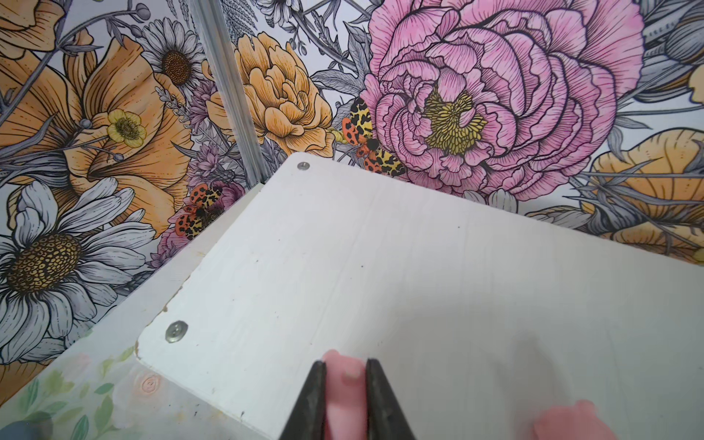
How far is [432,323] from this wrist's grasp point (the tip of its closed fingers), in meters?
0.081

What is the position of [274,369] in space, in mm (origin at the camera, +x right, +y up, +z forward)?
(-39, -71, 137)

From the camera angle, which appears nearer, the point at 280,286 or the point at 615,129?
the point at 280,286

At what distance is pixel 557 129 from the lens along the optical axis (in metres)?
0.316

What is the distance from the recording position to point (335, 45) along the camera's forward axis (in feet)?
1.317

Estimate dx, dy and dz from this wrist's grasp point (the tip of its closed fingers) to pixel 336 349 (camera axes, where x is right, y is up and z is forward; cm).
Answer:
(-0.4, -1.3, 4.9)

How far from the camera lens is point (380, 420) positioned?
0.207 feet

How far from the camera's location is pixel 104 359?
1.491 feet

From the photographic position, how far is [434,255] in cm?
18.3

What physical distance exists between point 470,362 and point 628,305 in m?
0.121

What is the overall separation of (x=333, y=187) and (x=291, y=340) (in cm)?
12.6

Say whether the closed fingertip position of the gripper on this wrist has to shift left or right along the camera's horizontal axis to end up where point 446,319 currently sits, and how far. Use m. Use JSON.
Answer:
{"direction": "right", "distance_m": 0.065}

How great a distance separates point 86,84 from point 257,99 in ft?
0.945

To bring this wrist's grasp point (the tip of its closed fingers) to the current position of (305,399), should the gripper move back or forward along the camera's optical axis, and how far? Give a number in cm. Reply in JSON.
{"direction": "back", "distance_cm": 2.4}

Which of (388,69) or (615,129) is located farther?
(388,69)

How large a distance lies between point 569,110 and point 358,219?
0.308m

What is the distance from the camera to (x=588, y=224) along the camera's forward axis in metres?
0.368

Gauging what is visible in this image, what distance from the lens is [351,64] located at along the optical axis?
40.7cm

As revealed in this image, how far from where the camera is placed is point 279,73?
0.497 m

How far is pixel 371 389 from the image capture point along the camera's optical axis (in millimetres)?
74

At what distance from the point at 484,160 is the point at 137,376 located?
688mm

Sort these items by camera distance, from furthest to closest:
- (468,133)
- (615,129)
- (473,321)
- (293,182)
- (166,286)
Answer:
(166,286) > (468,133) > (615,129) > (293,182) > (473,321)

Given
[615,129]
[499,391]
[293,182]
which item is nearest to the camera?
[499,391]

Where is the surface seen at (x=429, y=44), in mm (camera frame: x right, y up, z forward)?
(115, 239, 333)

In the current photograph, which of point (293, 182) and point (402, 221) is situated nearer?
point (402, 221)

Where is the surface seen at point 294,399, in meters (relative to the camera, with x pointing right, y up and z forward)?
(-0.026, -0.082, 0.129)

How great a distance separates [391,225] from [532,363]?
0.390ft
